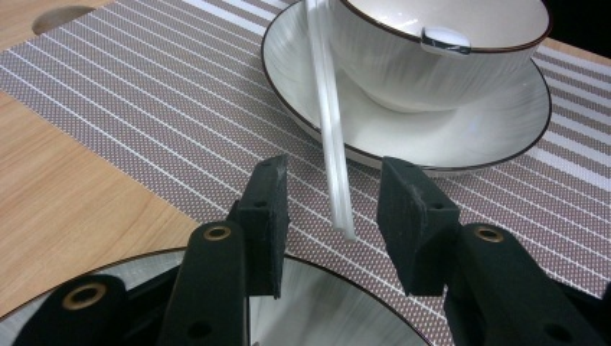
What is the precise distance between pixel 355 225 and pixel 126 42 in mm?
217

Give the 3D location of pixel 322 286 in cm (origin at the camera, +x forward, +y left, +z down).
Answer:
(10.9, -0.6, 3.9)

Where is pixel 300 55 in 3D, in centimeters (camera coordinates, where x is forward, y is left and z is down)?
(22.1, 0.4, -8.3)

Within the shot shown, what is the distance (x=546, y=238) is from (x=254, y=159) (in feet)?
0.543

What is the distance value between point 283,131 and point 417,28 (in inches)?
4.52

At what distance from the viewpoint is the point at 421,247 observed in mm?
74

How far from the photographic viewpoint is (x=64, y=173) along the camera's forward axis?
0.547ft

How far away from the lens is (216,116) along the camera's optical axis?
0.652 ft

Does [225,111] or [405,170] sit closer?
[405,170]

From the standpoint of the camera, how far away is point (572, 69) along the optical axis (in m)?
0.261

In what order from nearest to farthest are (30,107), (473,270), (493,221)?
(473,270) → (493,221) → (30,107)

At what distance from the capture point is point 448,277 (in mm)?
74

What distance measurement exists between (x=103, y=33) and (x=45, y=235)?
0.168 meters

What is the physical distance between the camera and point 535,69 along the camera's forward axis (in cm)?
20.2

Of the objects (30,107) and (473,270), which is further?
(30,107)

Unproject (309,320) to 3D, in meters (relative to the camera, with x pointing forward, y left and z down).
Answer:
(0.115, -0.001, 0.054)

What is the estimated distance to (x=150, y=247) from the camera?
0.484 feet

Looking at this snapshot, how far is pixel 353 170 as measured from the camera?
0.598 ft

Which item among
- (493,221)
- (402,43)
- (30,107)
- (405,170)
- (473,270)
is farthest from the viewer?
(30,107)

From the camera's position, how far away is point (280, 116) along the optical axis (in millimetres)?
203

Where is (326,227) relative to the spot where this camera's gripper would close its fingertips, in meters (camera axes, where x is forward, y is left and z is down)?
(0.047, -0.001, 0.020)

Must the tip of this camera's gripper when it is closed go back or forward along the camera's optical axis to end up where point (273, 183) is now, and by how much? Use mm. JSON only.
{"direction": "back", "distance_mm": 30}

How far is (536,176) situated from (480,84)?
3.35 inches

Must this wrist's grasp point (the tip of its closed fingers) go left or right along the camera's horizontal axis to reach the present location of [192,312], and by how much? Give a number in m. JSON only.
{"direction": "left", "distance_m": 0.028}

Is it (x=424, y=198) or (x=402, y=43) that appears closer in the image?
(x=424, y=198)

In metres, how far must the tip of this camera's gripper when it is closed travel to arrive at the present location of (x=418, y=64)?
0.075

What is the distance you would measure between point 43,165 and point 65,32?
129 mm
